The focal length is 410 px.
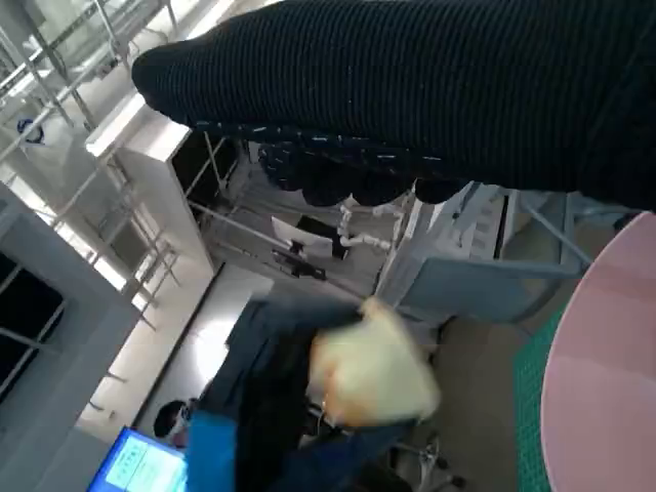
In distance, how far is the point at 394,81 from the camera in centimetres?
7.3

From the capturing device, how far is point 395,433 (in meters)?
0.158

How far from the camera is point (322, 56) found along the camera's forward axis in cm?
7.5

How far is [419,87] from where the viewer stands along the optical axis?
7.2 centimetres

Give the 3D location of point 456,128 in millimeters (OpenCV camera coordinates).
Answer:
(23, -21, 73)

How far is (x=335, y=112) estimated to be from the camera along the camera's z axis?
79 millimetres

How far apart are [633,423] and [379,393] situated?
188 mm

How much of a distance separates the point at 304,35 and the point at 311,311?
118 millimetres

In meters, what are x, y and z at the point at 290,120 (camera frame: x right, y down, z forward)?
(-0.007, -0.025, 0.083)

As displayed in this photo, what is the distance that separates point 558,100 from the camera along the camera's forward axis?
0.213 feet

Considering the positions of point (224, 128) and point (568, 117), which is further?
point (224, 128)

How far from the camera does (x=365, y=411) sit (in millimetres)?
147

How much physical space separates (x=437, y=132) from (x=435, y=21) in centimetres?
1.9

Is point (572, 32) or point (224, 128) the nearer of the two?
point (572, 32)

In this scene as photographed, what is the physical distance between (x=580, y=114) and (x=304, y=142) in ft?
0.162

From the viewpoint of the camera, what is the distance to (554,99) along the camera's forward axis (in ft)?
0.214

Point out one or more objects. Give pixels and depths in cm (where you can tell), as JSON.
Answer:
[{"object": "roll", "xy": [374, 374]}, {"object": "glove", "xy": [431, 92], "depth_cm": 7.2}]
